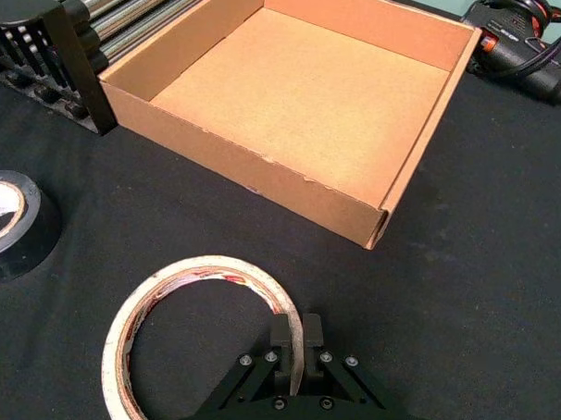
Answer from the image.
Measured from the camera, pixel [443, 205] is 9.0 inches away.
The photo places pixel [304, 160] at a depth of 9.7 inches.
Taking depth into account, pixel [402, 252] and pixel [443, 205] are 1.8 inches apart.
The camera sees pixel [472, 46] at a depth of 10.3 inches.
The straight-line distance between pixel [472, 46] and pixel [304, 160] is 5.9 inches.
Comparing pixel [287, 334] and pixel [491, 19], the smaller distance from the camera belongs to pixel [287, 334].
